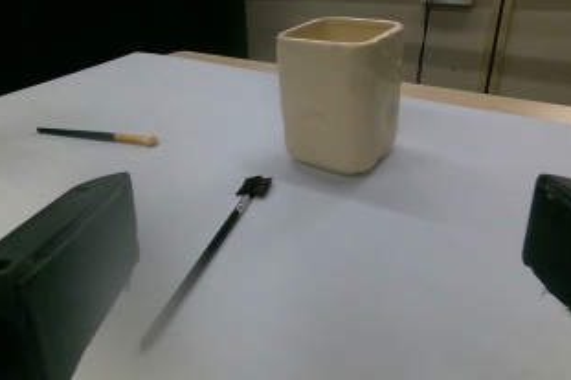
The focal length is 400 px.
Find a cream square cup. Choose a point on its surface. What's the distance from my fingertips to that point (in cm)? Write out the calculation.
Where the fingertips would meet: pixel (324, 181), depth ≈ 11.2 cm
Cream square cup: pixel (340, 92), depth ≈ 28.8 cm
Forward = object depth − fingertip depth = 28.8 − 11.2 = 17.6 cm
Right of the fingertips ≈ 2.6 cm
Down from the fingertips ≈ -5.4 cm
Total distance = √(forward² + right² + down²) = √(17.6² + 2.6² + (-5.4)²) = 18.6 cm
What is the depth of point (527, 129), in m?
0.381
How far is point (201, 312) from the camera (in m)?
0.221
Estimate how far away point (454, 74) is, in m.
1.511
